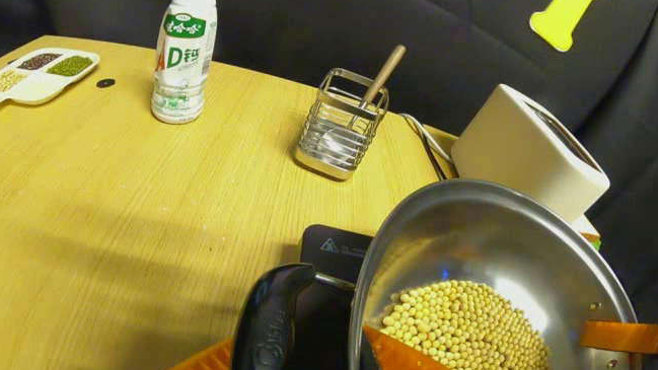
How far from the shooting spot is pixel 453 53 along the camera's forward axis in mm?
543

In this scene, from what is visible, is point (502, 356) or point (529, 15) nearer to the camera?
point (502, 356)

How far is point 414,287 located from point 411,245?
4.1 cm

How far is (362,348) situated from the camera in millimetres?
112

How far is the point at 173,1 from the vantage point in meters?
0.26

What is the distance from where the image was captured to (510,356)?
0.20 metres

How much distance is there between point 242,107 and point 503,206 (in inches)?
13.93

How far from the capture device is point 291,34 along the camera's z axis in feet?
1.68

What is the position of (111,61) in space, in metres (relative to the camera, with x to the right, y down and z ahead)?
(-0.363, -0.240, 0.419)

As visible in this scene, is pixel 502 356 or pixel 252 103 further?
pixel 252 103

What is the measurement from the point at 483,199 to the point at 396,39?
0.43m

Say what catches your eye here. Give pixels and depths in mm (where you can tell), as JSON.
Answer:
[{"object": "drink bottle", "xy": [185, 49], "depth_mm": 285}, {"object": "wire utensil holder", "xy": [343, 135]}, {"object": "steel pot", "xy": [487, 231], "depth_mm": 243}, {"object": "black induction cooktop", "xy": [343, 251], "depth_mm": 221}, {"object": "wooden table", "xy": [41, 241], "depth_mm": 181}]

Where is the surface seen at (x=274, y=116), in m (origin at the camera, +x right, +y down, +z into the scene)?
(-0.076, -0.110, 0.440)

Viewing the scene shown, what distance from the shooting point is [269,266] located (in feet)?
0.83

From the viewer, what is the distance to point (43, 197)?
0.21 metres

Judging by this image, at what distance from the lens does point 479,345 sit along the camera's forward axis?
0.655 ft

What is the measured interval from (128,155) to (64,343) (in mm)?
222

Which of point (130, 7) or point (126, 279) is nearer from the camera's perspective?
point (126, 279)
